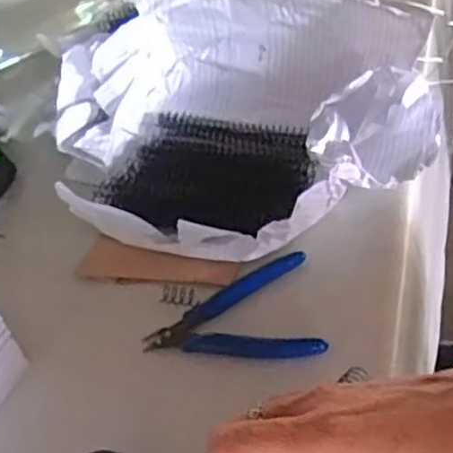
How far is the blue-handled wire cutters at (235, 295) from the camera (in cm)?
45.9
